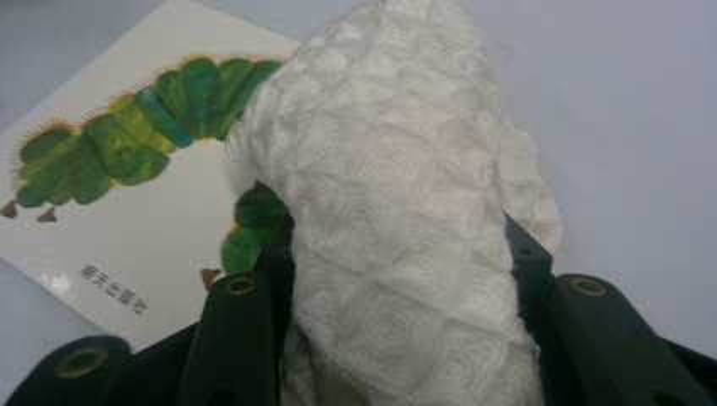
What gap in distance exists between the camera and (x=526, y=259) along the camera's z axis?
0.071 meters

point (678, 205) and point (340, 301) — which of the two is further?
point (678, 205)

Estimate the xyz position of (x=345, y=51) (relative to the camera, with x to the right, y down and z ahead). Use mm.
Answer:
(-3, -34, 82)

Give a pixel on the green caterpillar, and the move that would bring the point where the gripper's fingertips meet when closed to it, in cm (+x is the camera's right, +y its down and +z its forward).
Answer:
(109, 153), offset (-9.9, -2.5, 2.0)

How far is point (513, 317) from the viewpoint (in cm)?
6.4

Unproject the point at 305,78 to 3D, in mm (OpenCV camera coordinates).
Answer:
(-12, -27, 81)

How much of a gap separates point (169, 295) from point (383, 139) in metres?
0.084

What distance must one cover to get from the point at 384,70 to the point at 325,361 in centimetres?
5.9

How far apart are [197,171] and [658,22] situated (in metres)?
0.224

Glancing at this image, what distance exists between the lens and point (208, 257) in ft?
0.378

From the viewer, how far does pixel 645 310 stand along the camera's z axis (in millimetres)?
115

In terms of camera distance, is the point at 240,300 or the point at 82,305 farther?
the point at 82,305

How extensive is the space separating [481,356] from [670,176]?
0.131m

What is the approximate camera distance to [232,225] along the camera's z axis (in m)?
0.120

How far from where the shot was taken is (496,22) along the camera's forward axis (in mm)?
182

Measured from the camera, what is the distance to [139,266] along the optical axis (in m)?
0.114

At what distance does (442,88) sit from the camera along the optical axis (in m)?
0.078

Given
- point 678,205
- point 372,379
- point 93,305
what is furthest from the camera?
point 678,205
